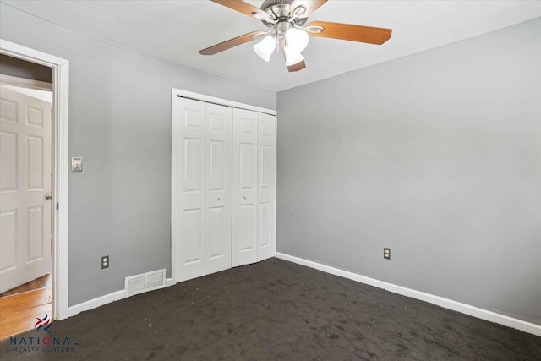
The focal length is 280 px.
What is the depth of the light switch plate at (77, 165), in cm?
237.3
